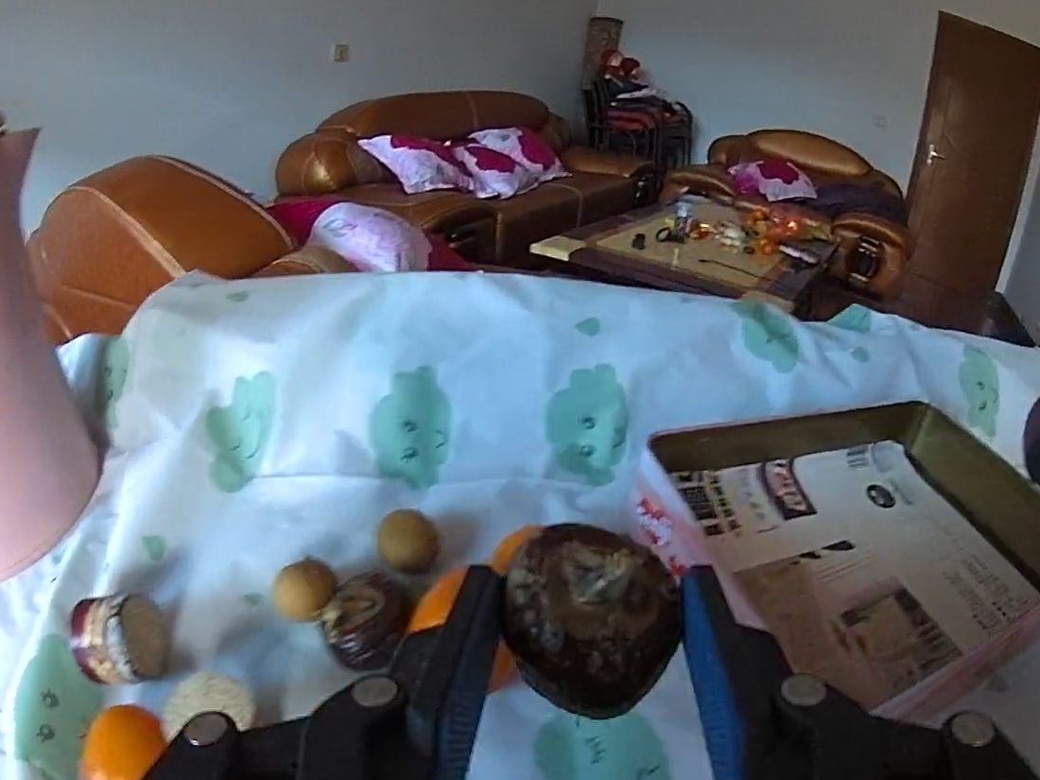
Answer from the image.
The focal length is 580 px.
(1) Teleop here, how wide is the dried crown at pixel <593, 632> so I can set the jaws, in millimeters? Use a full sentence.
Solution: The dried crown at pixel <593, 632> is approximately 35 mm in width.
